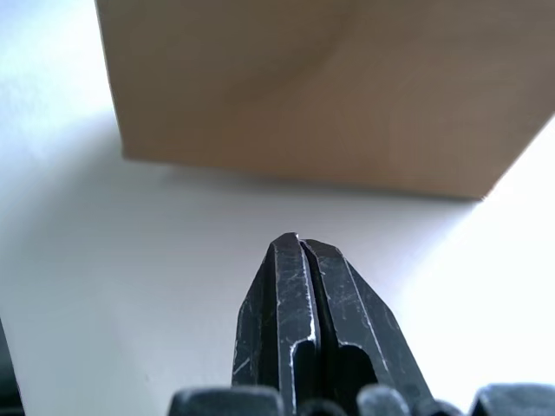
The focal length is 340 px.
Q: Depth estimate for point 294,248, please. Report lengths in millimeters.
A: The depth is 79 mm.
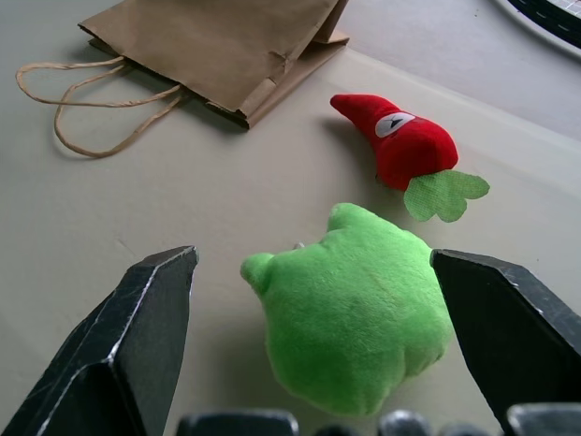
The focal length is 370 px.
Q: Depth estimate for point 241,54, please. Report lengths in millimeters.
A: The depth is 287 mm.
